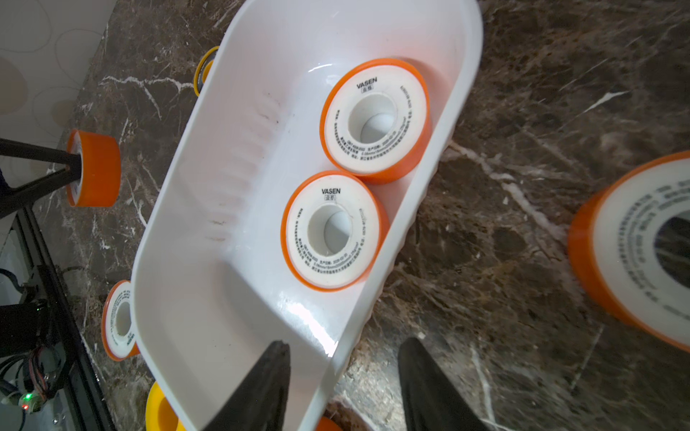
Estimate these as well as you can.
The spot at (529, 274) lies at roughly 13 cm from the camera.
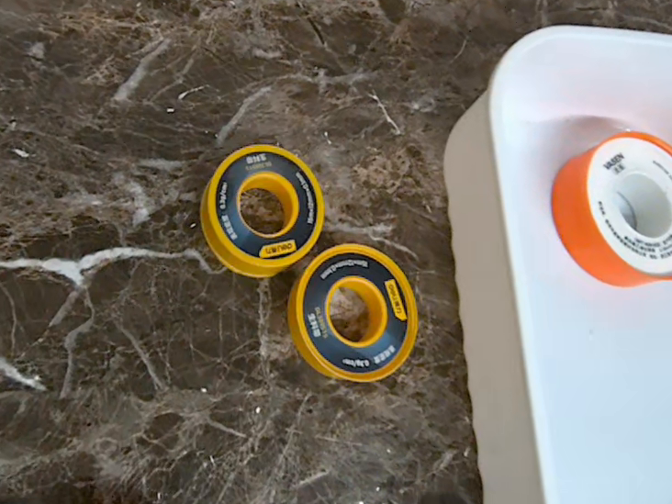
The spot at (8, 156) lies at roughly 26 cm from the camera.
